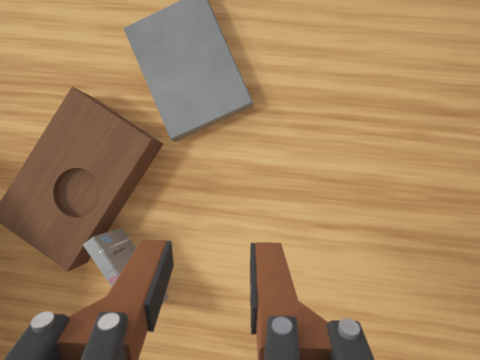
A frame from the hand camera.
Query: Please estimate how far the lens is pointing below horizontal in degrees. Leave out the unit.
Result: 86
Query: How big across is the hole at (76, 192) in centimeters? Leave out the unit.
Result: 3.0
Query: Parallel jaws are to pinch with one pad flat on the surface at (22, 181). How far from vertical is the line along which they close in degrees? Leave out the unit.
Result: 0
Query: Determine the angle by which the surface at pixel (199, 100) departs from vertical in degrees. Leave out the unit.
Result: 90
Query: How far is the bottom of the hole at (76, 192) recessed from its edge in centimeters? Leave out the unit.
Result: 0.6
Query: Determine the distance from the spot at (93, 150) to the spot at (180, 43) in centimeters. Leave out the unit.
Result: 8.6
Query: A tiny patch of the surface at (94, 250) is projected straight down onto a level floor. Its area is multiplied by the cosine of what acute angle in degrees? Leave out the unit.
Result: 0
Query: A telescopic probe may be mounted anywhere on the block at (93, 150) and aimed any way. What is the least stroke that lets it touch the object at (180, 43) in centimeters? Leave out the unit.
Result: 0.8
